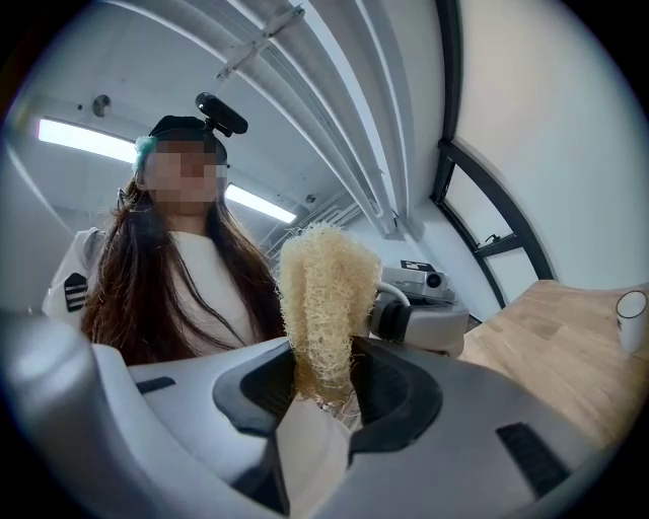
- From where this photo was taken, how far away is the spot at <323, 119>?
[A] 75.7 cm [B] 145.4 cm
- [B]
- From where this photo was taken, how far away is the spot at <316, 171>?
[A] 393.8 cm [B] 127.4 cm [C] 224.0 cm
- [C]
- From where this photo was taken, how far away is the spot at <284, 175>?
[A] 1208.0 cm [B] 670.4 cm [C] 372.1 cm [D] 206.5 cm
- [D]
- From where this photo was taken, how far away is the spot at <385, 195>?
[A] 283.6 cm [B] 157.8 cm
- [B]
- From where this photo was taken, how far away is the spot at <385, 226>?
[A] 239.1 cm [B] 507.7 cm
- [A]
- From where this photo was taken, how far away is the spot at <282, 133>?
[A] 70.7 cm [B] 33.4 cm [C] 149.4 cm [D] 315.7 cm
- [C]
